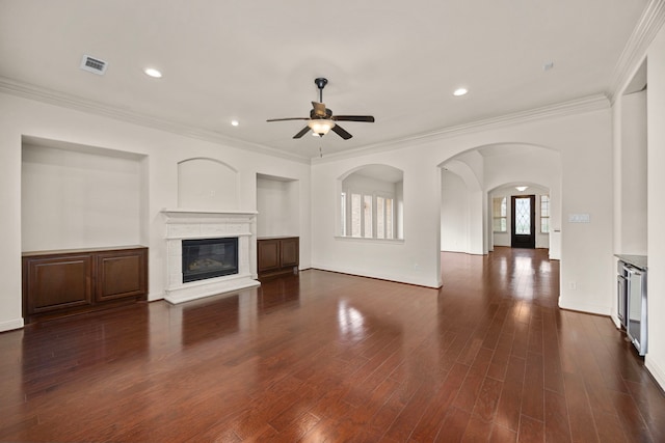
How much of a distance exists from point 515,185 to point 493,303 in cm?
757

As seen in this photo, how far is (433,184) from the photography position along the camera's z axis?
17.6 feet

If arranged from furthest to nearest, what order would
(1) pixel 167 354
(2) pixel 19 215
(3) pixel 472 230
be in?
(3) pixel 472 230 > (2) pixel 19 215 > (1) pixel 167 354

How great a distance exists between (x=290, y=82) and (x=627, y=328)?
4.64m

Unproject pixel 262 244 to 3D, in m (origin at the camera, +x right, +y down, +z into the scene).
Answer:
(-1.57, 0.51, 6.27)

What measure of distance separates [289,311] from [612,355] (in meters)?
3.64

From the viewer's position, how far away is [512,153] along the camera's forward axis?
9125 millimetres

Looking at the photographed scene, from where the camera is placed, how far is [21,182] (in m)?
3.77

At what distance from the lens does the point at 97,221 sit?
14.9 feet

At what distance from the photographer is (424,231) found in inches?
217

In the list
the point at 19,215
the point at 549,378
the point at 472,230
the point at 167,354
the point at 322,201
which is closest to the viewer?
the point at 549,378

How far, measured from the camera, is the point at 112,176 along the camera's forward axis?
4684 mm

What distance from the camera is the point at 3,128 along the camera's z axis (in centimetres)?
340

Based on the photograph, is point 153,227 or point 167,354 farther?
point 153,227

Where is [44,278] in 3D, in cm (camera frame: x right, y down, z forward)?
(-382, 76, 371)

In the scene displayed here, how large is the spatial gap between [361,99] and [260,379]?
353 centimetres

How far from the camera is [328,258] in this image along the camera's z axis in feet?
23.6

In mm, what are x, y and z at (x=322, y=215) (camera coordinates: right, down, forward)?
(-258, -163, 7320)

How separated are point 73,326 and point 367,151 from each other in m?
5.75

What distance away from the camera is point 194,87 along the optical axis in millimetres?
3574

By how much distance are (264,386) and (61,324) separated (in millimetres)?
3258

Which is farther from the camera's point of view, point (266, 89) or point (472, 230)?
point (472, 230)

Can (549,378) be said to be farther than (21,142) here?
No
